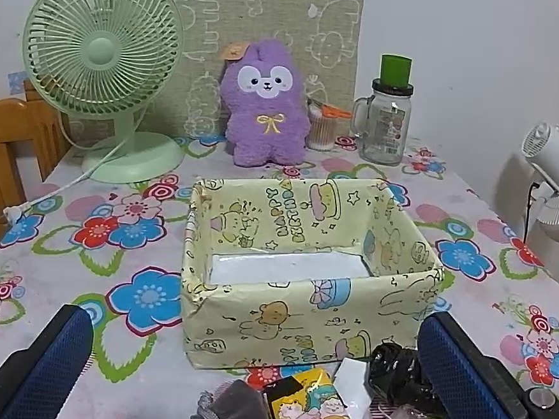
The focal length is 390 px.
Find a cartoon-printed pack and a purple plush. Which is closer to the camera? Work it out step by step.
Cartoon-printed pack: at (316, 418), depth ≈ 23.0 cm
Purple plush: at (265, 111), depth ≈ 61.0 cm
Comparison: 23.0 < 61.0
Closer to the camera: cartoon-printed pack
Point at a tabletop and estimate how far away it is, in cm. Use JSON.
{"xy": [121, 236], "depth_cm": 46.0}
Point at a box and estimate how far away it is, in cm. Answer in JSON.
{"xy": [313, 261], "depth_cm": 40.9}
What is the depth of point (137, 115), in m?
0.715
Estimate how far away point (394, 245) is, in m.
0.343
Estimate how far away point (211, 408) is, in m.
0.234
